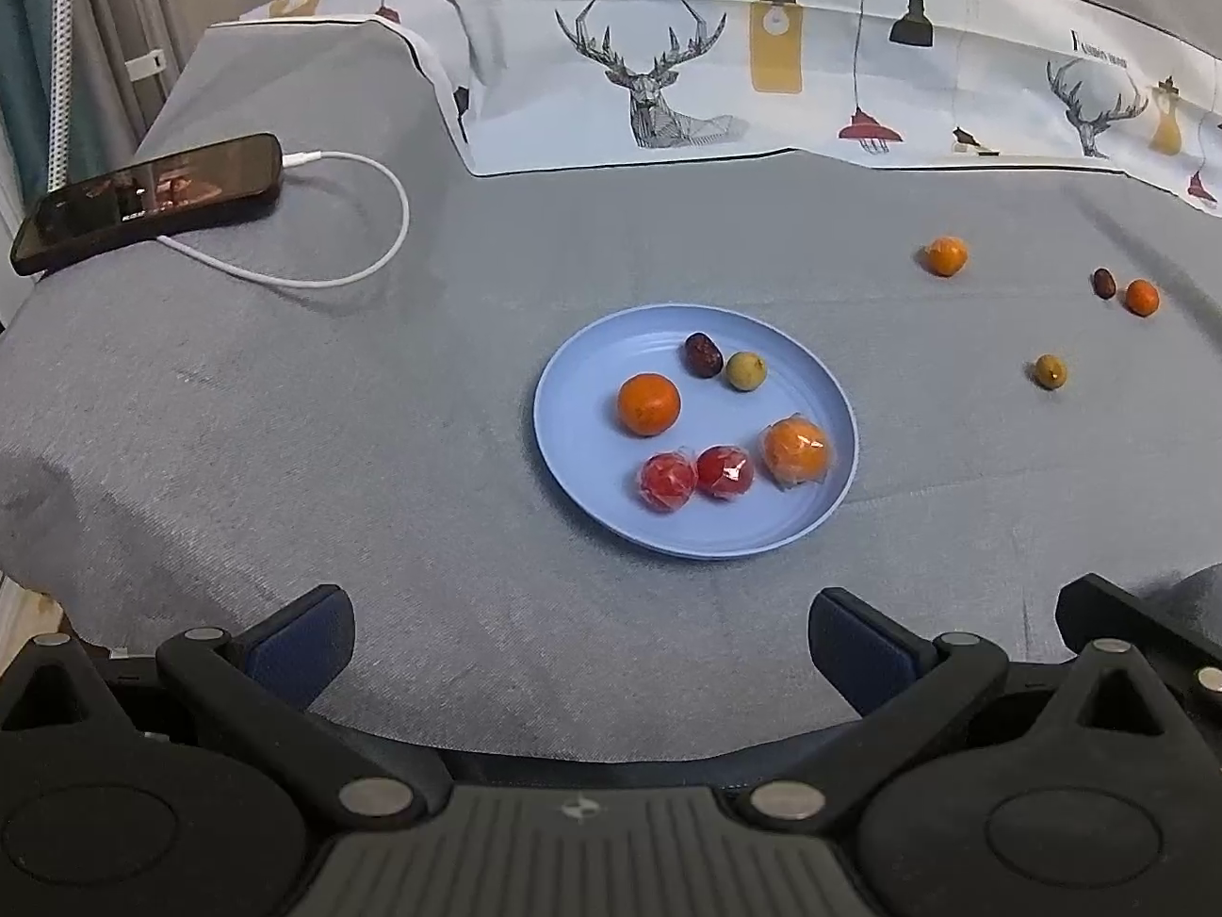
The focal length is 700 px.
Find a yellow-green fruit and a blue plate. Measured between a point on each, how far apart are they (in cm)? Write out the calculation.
Yellow-green fruit: at (745, 370), depth ≈ 44.9 cm
Blue plate: at (594, 455), depth ≈ 41.9 cm
Gap in the image plane ≈ 11.3 cm
Depth gap = 44.9 - 41.9 = 3.0 cm
Distance = sqrt(gap in the image plane^2 + depth gap^2) = sqrt(11.3^2 + 3.0^2) = 11.7 cm
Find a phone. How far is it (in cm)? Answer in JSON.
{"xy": [232, 179], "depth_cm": 32.4}
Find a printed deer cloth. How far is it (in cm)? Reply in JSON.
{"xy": [641, 43], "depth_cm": 68.5}
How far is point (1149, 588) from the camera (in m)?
0.354
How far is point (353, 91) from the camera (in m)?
0.443
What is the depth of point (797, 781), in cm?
6.3
